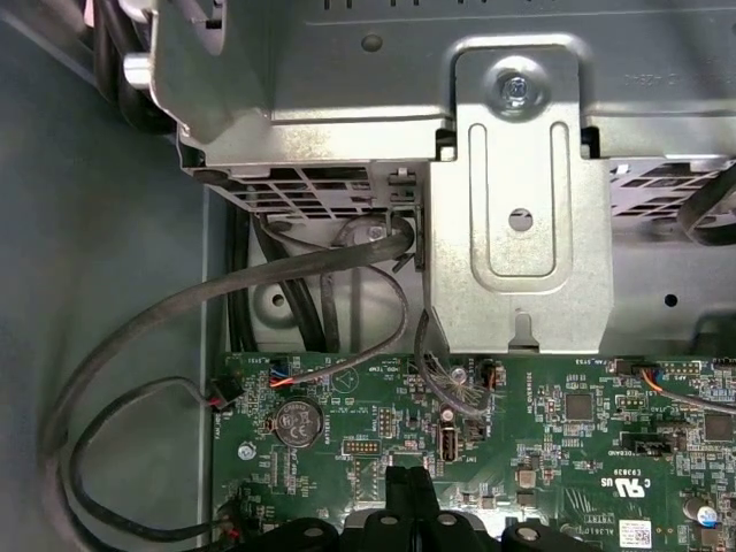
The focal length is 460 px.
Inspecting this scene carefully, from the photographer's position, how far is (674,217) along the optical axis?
205 mm

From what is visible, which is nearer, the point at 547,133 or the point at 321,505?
the point at 547,133

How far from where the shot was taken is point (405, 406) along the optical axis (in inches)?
7.90

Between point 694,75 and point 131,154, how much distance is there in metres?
0.169

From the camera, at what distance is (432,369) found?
0.657 ft

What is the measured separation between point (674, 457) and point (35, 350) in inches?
9.22

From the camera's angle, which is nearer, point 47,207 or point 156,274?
point 47,207

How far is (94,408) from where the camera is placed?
129 millimetres

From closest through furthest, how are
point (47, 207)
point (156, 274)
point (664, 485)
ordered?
point (47, 207)
point (156, 274)
point (664, 485)

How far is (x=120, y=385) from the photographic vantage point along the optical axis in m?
0.143

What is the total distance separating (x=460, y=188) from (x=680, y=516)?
17.7 centimetres

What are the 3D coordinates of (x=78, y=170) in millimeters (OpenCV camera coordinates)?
(-80, -31, 125)

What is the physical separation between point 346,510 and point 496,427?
75mm

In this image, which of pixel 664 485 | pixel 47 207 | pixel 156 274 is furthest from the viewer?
pixel 664 485

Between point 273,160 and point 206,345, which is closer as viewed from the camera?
point 273,160

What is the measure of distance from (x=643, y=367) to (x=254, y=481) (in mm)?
172

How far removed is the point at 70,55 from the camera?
121mm

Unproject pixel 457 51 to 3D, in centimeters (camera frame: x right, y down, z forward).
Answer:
(2.5, -6.4, 12.6)

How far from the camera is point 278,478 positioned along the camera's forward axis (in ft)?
0.664

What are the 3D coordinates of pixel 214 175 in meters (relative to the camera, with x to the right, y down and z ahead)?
(-0.047, -0.032, 0.137)

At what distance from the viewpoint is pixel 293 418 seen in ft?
0.648

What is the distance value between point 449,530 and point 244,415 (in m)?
0.130

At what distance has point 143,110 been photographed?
0.138m
